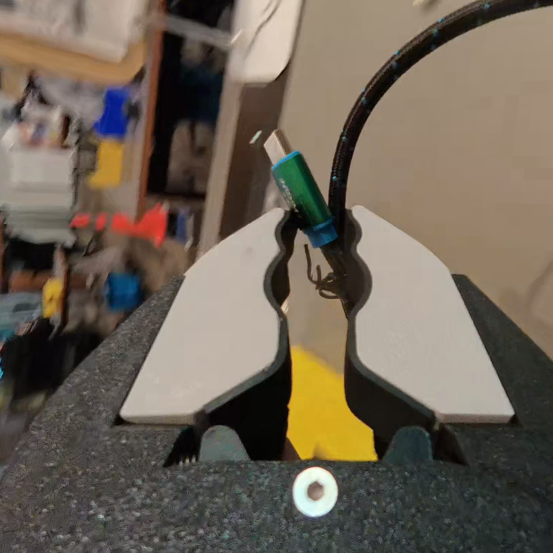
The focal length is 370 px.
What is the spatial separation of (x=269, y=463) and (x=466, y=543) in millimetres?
27

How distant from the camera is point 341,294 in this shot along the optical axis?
0.134 metres

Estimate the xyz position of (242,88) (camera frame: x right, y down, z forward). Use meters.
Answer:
(-0.050, -0.297, 0.554)

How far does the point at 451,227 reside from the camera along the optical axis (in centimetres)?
28.3

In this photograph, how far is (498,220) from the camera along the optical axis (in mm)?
251

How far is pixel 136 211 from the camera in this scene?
1.651 metres

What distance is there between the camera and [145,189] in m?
1.631

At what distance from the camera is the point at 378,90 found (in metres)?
0.103

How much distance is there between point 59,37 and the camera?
442 millimetres

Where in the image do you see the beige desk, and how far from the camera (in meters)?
(545, 157), 0.222 meters

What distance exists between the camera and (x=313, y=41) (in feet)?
1.351

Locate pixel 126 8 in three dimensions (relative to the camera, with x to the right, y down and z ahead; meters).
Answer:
(-0.181, -0.334, 0.445)

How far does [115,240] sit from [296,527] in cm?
539.3
